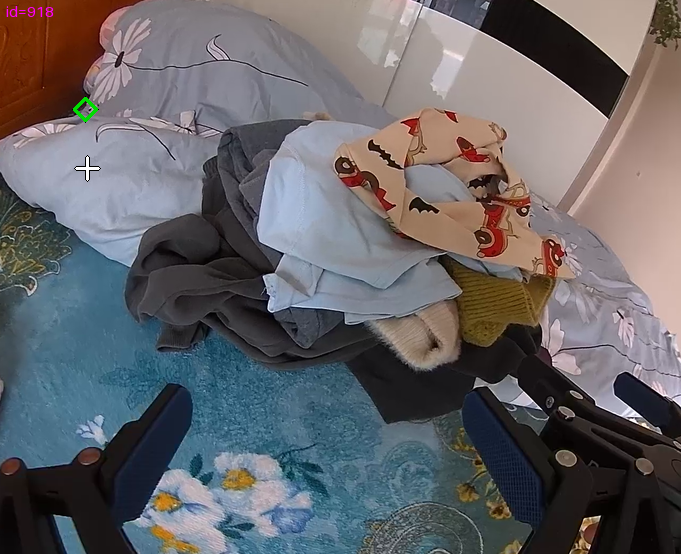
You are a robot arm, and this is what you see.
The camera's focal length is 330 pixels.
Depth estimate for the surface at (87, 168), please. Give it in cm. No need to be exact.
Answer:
Roughly 32 cm.
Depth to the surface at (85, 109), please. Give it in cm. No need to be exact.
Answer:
Roughly 58 cm.
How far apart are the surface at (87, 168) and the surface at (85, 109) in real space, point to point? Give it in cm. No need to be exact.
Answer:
Roughly 52 cm.
